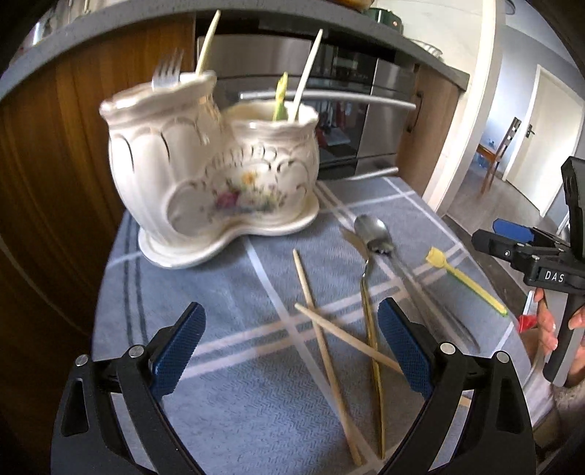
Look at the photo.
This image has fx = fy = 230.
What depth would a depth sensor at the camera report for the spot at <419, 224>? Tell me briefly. Depth: 26.2 centimeters.
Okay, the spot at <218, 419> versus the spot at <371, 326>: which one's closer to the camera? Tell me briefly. the spot at <218, 419>
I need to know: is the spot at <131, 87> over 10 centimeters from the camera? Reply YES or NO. YES
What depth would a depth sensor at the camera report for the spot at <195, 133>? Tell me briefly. I'd estimate 11.4 centimeters.
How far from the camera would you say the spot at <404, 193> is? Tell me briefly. Around 31.1 centimeters.
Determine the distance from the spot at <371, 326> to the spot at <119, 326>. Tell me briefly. My estimate is 21.1 centimeters.
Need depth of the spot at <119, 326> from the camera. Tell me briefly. Somewhere near 13.9 centimeters.
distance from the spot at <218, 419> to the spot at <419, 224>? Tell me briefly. Close to 29.9 centimeters.
